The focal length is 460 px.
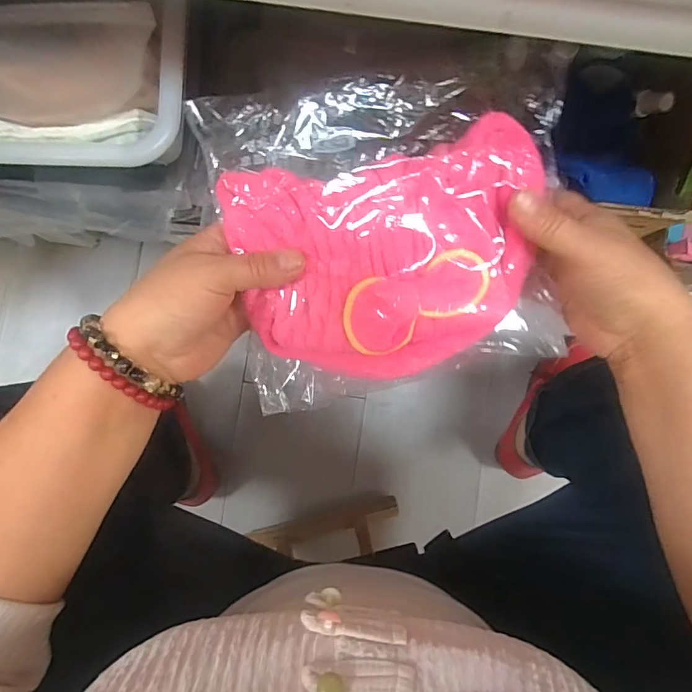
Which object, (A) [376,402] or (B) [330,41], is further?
(A) [376,402]

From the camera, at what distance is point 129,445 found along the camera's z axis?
28.3 cm

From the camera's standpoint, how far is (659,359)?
26.6cm

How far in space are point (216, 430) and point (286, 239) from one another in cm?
52.4

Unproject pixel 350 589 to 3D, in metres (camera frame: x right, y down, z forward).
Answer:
(0.003, 0.175, 0.333)

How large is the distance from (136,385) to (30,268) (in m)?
0.67

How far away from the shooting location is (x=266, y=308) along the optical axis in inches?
11.84

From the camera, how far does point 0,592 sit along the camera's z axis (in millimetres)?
243

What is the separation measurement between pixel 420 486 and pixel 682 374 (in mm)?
522

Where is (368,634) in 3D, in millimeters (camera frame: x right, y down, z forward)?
(11, 144, 232)

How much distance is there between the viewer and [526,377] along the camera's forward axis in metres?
0.74

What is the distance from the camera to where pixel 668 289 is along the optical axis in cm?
26.2

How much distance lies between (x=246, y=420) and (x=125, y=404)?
48.2cm

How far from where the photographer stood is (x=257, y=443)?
74.3 cm

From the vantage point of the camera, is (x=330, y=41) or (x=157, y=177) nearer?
(x=157, y=177)

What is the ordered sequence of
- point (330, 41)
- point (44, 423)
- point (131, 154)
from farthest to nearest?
point (330, 41)
point (131, 154)
point (44, 423)

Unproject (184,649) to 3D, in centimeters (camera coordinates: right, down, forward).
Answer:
(-7.9, 14.8, 22.7)

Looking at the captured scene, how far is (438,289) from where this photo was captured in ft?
0.99

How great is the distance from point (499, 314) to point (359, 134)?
0.15 m

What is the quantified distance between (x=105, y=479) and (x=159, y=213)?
0.807ft

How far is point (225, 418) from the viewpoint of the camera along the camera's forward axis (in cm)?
74.4

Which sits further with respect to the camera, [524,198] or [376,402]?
[376,402]

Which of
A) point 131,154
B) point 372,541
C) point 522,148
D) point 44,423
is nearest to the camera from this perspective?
point 44,423
